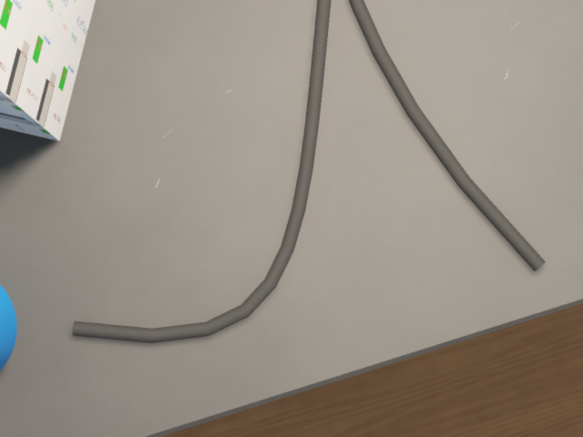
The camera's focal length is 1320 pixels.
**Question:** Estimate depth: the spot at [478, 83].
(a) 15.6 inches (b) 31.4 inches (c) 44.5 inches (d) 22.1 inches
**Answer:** d

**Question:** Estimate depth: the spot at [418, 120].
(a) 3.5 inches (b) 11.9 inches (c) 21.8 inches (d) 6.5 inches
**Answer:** c

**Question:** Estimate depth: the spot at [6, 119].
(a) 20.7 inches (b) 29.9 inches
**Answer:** a

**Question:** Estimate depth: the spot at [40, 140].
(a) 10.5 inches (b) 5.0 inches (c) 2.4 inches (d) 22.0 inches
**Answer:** d

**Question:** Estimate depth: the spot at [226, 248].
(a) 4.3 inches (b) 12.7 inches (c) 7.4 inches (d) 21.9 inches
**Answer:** d

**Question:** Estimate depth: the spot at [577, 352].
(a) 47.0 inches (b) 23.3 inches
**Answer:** a

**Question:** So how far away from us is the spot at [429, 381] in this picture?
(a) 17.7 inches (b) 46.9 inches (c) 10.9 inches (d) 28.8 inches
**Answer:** b

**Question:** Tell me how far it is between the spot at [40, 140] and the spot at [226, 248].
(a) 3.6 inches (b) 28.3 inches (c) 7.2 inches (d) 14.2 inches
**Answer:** a

